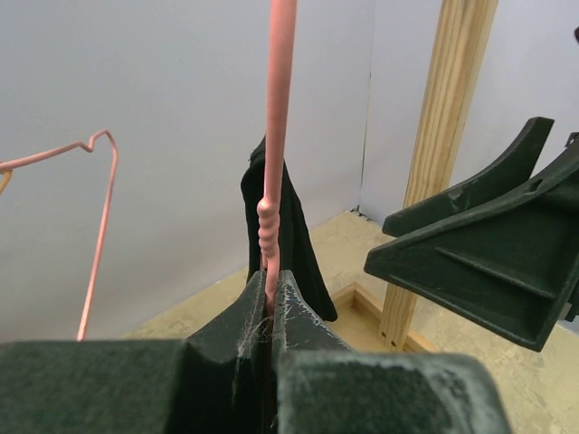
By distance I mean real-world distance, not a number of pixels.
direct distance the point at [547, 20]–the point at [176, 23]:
55 cm
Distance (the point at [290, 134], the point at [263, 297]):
65 cm
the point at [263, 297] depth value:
11 cm
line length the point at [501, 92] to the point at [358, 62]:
30 cm
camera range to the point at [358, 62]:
77 cm
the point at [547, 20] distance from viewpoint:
53 cm
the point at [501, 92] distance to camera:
61 cm
